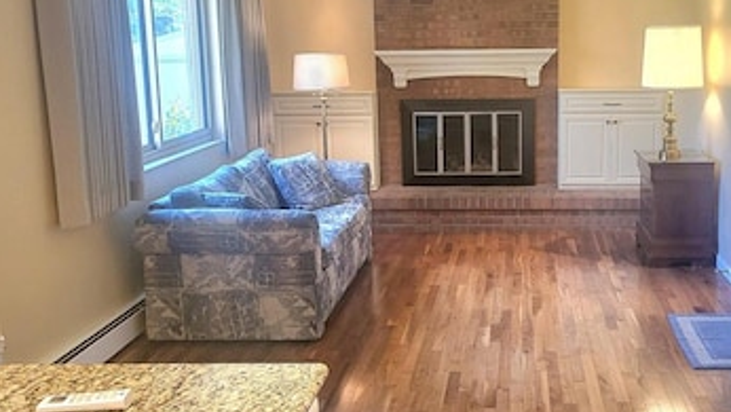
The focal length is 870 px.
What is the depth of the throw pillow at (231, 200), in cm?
461.7
